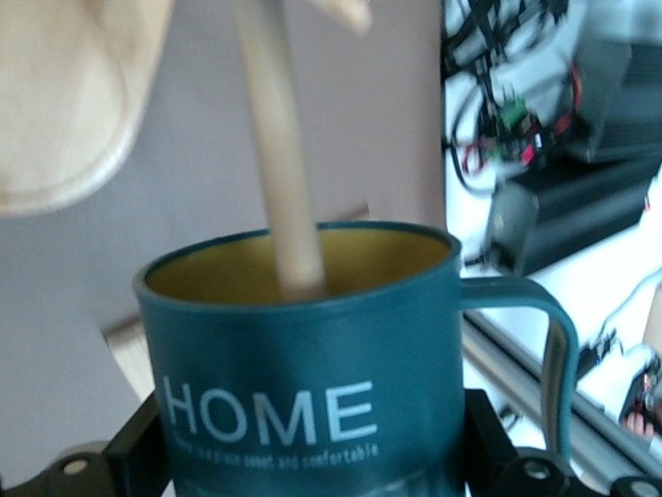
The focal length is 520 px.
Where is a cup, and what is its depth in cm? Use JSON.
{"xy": [313, 416], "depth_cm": 9.9}
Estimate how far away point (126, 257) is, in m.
0.359
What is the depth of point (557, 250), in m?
0.605
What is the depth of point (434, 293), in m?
0.107
